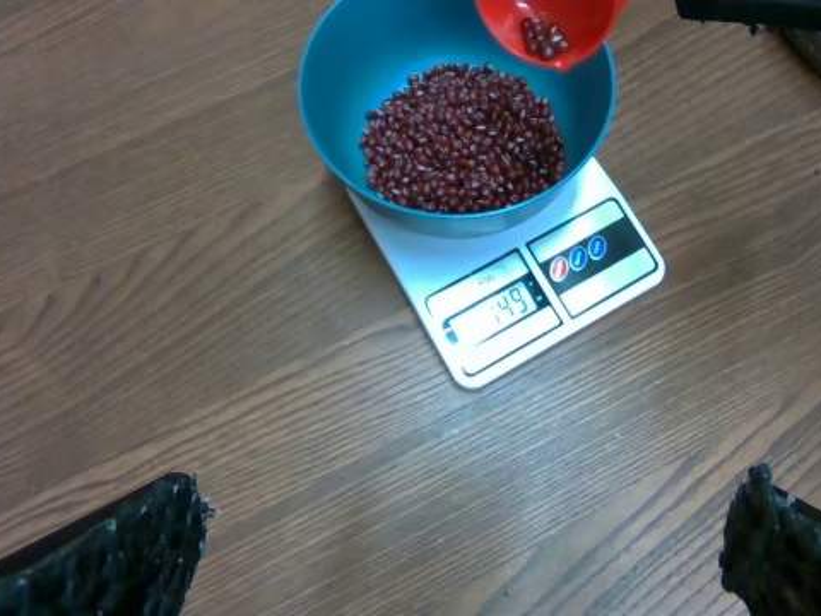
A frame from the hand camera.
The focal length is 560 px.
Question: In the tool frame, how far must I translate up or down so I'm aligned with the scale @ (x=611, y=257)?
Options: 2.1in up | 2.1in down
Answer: 2.1in down

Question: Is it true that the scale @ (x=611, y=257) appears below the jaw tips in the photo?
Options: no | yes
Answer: no

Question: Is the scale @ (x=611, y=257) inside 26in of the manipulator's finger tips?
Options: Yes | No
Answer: Yes

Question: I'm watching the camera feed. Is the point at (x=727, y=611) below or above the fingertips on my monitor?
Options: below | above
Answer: below

